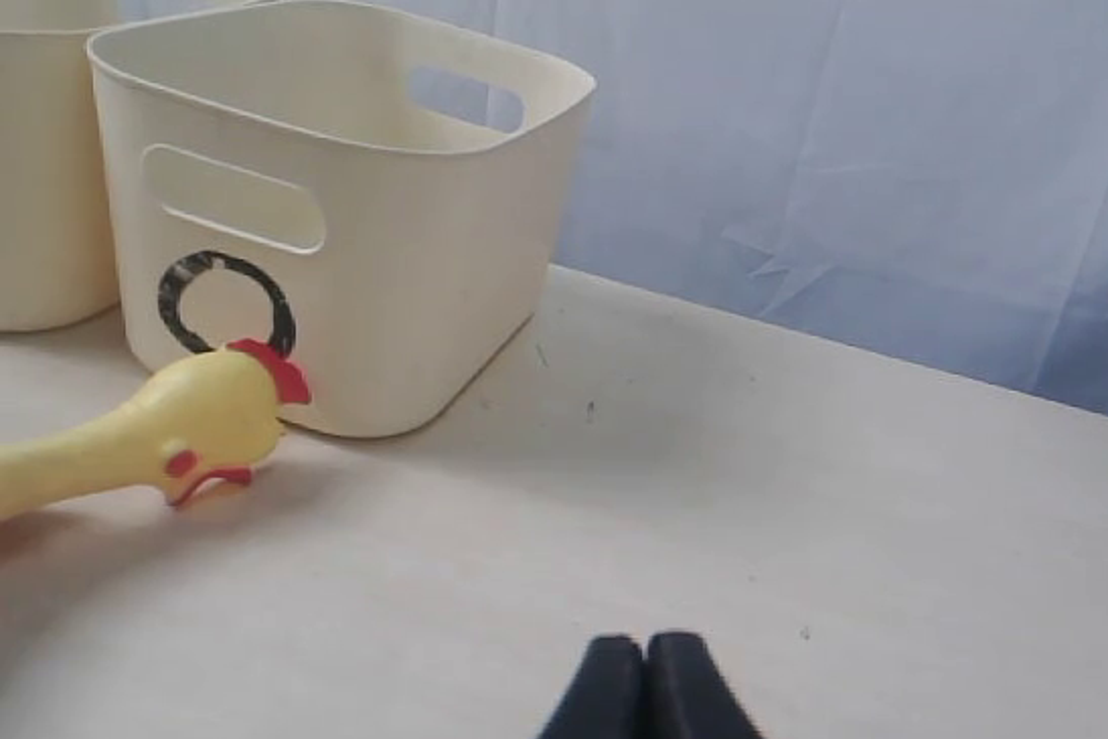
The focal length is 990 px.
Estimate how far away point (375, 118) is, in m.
0.61
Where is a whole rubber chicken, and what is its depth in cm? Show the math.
Location: (199, 422)
Edge pixels: (135, 395), (170, 503)
Size in pixels = √((170 − 135)² + (503 − 395)²) = 114 px
Physical size ≈ 4.3 cm
Distance = focal length × physical size / size in pixels = 990 × 4.3 / 114 = 37.3 cm
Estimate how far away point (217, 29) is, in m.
0.49
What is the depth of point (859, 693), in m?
0.38
